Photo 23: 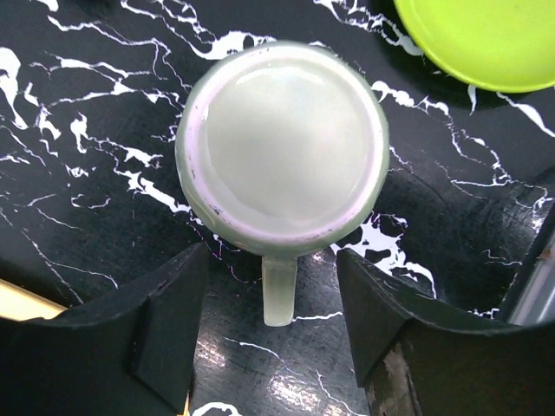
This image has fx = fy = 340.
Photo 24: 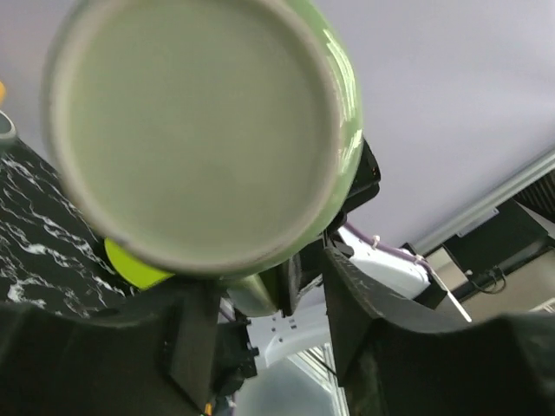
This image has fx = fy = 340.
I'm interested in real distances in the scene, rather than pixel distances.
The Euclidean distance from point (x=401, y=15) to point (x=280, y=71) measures 61.6 centimetres.
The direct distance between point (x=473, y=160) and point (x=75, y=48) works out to 78.8 centimetres.
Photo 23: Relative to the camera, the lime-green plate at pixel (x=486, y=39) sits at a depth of 20.9 centimetres.
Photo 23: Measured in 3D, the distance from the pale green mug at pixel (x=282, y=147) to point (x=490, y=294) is 18.3 centimetres.
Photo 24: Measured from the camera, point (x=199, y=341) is 9.8 centimetres away.
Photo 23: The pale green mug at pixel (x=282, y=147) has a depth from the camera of 12.1 centimetres.
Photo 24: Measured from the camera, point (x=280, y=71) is 9.9 centimetres away.
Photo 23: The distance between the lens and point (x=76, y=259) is 20.1 centimetres.
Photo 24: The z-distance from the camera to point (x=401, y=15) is 58.9 centimetres.
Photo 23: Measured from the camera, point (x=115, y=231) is 20.2 centimetres away.
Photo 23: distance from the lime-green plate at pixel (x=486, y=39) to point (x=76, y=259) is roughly 28.5 centimetres
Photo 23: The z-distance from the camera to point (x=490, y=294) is 21.7 centimetres.
